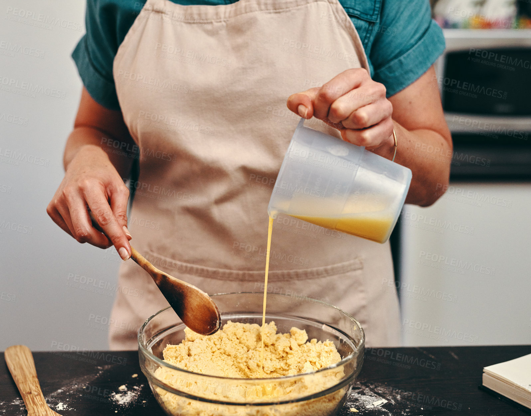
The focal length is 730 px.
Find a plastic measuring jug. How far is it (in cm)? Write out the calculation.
Location: (339, 185)
Edges: (280, 167), (401, 206)
Apparent span = sqrt((401 - 280)^2 + (206 - 167)^2) = 127 px
Actual span ≈ 12.5 cm
Depth = focal length * actual span / apparent span = 730 * 12.5 / 127 = 71.9 cm
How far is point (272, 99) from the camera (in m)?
0.873
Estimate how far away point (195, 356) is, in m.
0.736
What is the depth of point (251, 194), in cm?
90.1
